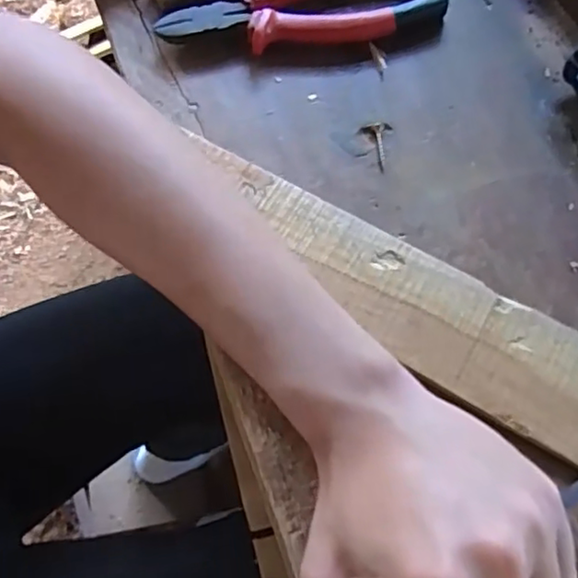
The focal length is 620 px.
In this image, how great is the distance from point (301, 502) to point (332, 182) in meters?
0.179

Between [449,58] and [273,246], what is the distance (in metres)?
0.187

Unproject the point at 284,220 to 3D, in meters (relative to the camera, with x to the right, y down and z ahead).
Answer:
(-0.005, -0.041, 0.348)

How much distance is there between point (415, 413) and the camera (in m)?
0.280

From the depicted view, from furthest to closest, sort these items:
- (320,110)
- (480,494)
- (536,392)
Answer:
1. (320,110)
2. (536,392)
3. (480,494)

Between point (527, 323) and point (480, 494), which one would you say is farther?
point (527, 323)

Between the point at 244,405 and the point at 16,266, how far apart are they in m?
0.973

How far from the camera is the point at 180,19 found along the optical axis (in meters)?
0.383

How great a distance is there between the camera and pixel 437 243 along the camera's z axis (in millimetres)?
361

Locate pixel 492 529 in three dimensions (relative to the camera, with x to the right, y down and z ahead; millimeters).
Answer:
(71, 85, 238)

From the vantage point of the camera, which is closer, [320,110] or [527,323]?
[527,323]

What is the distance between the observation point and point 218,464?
38.88 inches

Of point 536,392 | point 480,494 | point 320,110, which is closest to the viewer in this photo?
point 480,494

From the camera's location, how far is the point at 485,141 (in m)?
0.386

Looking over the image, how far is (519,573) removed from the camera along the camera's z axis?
23.4 centimetres

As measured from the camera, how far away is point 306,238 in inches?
13.60

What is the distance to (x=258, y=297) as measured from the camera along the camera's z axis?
0.947 feet

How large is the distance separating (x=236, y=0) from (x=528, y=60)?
19.3cm

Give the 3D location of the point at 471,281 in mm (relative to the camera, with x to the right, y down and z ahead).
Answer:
(95, -7, 343)

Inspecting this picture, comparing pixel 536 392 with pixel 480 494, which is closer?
pixel 480 494

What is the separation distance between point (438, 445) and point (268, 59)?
0.845 ft

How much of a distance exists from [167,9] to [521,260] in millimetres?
267

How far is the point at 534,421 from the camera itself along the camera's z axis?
0.322 meters
